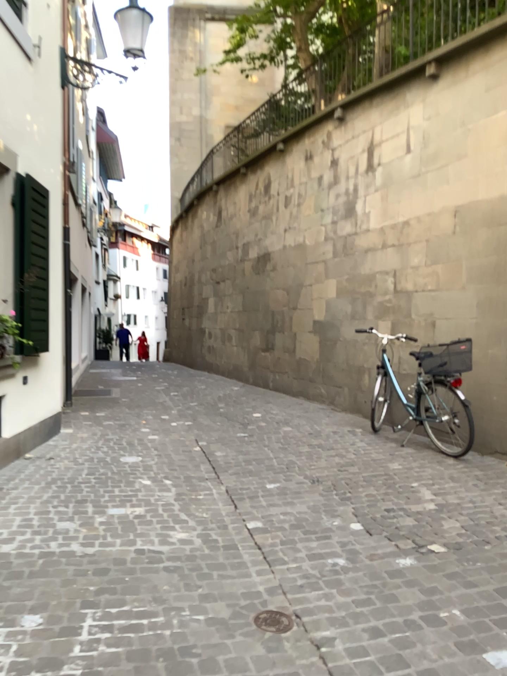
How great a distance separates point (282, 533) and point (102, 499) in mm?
1260

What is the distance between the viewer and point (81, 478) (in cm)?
414

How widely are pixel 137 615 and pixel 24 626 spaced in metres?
0.44

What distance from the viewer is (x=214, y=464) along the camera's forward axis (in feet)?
15.6

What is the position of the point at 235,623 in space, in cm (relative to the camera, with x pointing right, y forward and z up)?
(-7, 233, -123)

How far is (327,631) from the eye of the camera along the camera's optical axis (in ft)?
7.55

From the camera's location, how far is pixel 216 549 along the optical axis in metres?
3.07

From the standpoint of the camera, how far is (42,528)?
3189 millimetres

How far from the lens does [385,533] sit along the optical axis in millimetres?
3271

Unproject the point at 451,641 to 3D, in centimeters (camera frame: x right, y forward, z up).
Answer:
(79, 221, -124)

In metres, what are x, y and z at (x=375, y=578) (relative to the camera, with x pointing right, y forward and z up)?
(0.60, 2.73, -1.22)

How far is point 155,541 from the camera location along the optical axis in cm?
311

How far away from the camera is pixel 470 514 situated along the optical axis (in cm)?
354

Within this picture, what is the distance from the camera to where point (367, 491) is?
4.03 m
